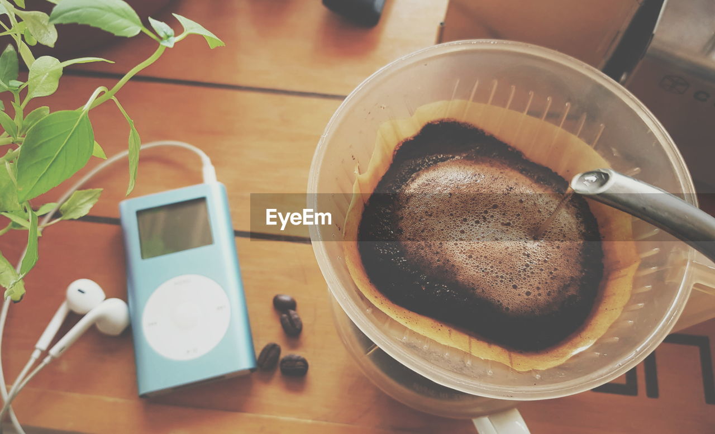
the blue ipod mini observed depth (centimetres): 28.4
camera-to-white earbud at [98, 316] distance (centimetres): 27.6
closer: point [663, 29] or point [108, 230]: point [663, 29]
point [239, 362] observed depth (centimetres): 27.2
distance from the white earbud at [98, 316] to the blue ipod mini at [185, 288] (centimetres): 3.7
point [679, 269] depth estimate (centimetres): 24.7
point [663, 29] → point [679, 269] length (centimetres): 9.0
